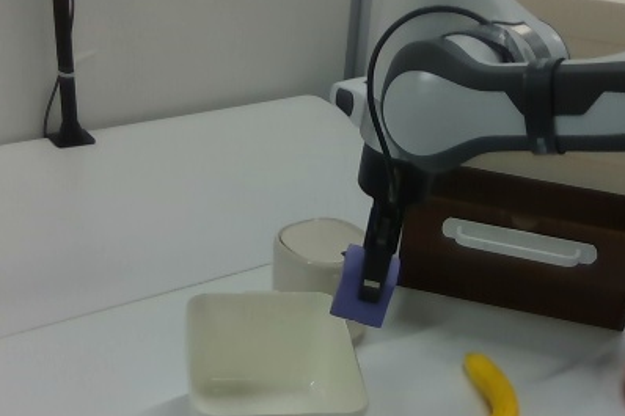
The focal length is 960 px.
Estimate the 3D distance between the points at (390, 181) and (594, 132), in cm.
27.7
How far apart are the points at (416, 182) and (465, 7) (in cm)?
17.8
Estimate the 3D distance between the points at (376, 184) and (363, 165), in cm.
2.3
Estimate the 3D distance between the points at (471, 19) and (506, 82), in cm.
13.5
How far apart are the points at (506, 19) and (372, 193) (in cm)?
21.7
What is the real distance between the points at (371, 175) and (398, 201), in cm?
3.6
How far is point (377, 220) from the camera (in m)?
0.936
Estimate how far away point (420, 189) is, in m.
0.922
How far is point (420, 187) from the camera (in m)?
0.920
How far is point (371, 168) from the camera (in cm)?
91.6
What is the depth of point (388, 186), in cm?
91.5
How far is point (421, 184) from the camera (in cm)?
91.8
